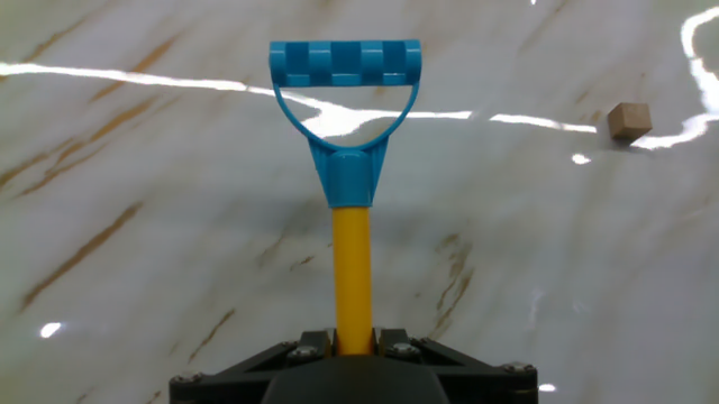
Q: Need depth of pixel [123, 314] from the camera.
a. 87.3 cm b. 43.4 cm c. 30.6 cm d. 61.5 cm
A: c
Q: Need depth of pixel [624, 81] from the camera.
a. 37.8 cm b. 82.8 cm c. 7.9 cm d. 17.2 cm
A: a
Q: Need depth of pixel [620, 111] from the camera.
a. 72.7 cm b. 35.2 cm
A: b
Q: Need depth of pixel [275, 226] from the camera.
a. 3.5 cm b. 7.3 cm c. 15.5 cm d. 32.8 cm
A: d
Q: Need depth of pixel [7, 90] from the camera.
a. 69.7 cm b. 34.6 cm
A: b
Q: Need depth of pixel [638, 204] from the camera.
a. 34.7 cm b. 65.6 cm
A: a
